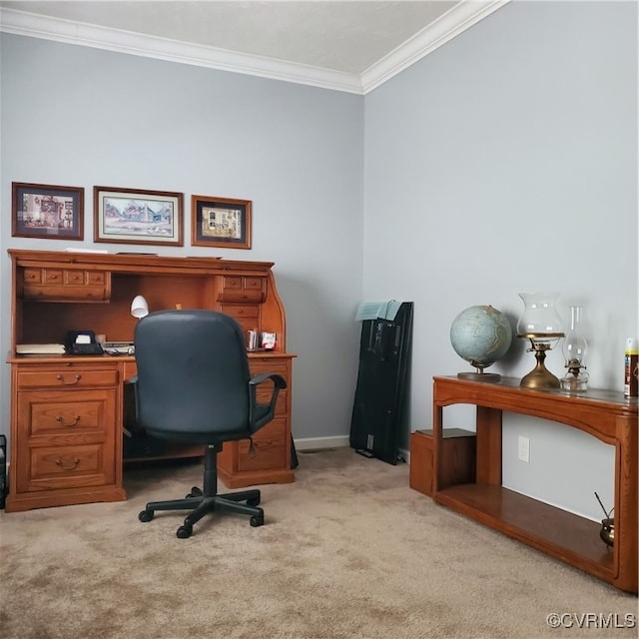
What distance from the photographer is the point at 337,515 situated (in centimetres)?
306

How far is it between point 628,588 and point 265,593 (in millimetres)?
1283

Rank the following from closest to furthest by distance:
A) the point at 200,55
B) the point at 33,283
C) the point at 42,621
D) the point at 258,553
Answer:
the point at 42,621 < the point at 258,553 < the point at 33,283 < the point at 200,55

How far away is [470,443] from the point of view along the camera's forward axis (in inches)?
134

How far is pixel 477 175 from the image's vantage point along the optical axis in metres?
3.59

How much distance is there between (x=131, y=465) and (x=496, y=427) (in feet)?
7.38

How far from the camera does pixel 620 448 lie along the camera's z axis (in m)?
2.23

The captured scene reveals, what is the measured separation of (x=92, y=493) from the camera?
324 centimetres

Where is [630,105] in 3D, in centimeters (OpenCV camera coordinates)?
(133, -91, 265)

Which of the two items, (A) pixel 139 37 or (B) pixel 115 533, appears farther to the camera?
(A) pixel 139 37

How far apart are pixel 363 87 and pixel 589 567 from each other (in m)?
3.63

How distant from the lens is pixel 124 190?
3.98 metres

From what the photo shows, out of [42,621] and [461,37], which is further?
[461,37]

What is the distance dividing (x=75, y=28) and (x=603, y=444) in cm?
379

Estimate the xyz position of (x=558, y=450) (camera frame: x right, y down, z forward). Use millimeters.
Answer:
(1162, 638, 3018)

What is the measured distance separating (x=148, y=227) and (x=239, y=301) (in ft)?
2.51

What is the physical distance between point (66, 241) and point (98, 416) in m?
1.23

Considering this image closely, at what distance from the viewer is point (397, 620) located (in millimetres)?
2018

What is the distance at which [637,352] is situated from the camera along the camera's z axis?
2.45 metres

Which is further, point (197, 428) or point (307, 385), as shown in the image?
point (307, 385)

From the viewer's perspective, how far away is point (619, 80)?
270 cm

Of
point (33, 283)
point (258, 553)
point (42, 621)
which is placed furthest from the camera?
point (33, 283)

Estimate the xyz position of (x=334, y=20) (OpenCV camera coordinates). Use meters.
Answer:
(0.09, -1.81, 3.75)
